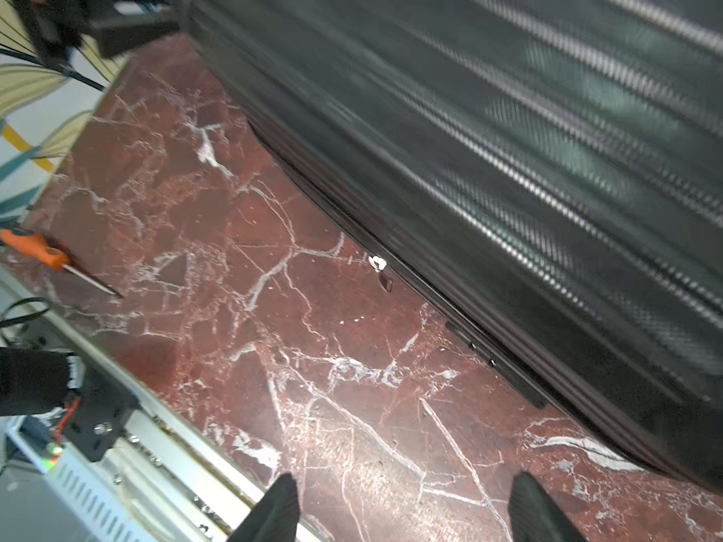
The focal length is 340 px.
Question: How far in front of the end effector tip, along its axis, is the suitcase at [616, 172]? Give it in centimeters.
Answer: 3.7 centimeters

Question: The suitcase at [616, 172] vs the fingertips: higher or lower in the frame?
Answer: higher

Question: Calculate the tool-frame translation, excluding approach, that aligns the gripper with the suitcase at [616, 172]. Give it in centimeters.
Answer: right by 5.9 centimeters; up by 7.5 centimeters

